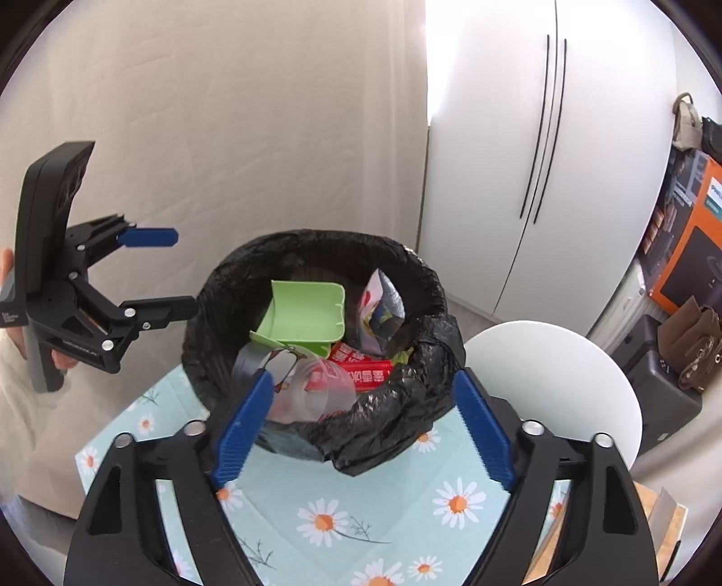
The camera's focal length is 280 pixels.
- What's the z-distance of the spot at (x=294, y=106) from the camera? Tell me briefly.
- Relative to the camera, the spot at (x=294, y=106) sits at a depth of 0.54 m.
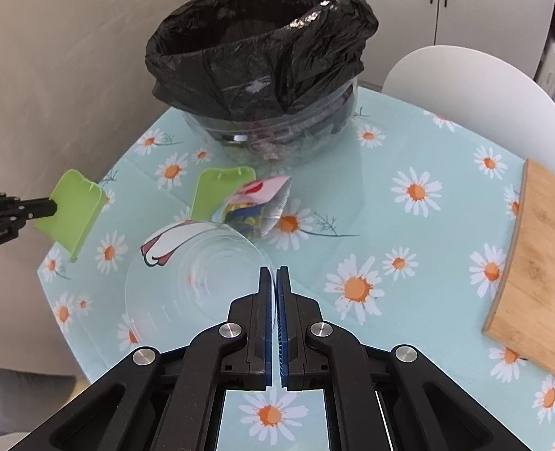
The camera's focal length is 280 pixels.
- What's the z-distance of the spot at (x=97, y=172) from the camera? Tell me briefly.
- Relative to the camera, the spot at (x=97, y=172) sits at a depth of 0.59 m.
